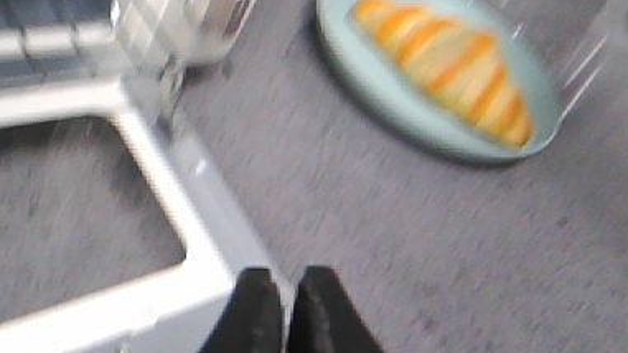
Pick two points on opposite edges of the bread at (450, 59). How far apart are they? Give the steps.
Real span: about 14.2 cm
Edges: (359, 0), (528, 110)
Span in the image = sqrt((528 - 359)^2 + (110 - 0)^2) = 202 px
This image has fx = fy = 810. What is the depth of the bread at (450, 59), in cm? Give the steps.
Depth = focal length * real span / span in the image = 810 * 14.2 / 202 = 56.9 cm
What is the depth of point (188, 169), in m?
0.404
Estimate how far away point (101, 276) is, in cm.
33.9
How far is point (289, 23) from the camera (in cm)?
54.8
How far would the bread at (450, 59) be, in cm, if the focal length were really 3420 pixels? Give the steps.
Depth = focal length * real span / span in the image = 3420 * 14.2 / 202 = 240.4 cm
